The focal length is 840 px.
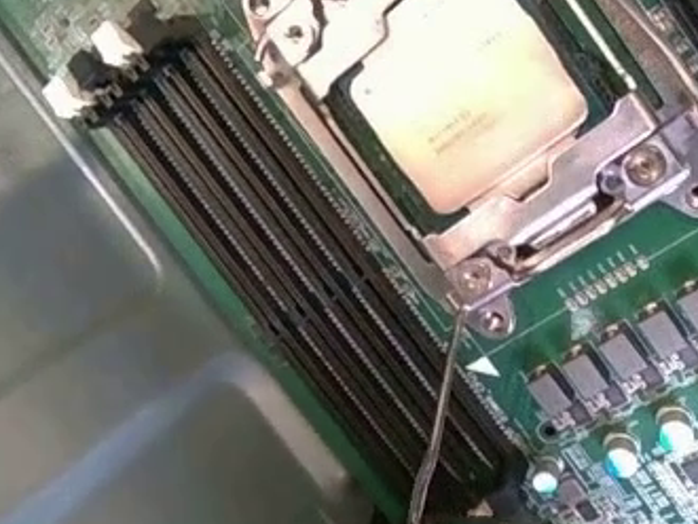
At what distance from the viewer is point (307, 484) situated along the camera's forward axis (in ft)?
0.747

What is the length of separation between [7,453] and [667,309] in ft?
0.469

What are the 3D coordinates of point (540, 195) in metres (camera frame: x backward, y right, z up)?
(-0.182, 0.042, 0.015)

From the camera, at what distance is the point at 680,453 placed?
19.7 cm

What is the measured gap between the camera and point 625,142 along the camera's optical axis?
0.172 metres

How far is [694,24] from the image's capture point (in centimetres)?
16.5

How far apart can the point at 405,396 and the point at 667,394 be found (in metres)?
0.065

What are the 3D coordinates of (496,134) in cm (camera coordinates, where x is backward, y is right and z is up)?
(-18.2, 3.2, 2.8)

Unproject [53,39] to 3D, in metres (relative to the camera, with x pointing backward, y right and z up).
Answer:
(-0.224, -0.077, 0.058)

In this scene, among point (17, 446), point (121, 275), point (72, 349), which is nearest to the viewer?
point (17, 446)

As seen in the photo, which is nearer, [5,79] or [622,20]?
[622,20]

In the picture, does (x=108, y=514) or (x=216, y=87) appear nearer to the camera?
(x=108, y=514)

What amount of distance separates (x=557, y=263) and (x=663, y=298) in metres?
0.025

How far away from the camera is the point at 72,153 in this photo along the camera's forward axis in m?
0.224

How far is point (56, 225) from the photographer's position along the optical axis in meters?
0.206

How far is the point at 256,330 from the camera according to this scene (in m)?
0.228

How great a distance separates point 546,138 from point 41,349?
4.65 inches

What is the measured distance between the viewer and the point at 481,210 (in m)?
0.188

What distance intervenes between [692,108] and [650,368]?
0.061m

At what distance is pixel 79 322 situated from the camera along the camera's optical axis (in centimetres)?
19.4

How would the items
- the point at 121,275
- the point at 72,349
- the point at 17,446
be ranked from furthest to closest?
the point at 121,275 → the point at 72,349 → the point at 17,446

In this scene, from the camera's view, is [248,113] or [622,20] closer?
[622,20]
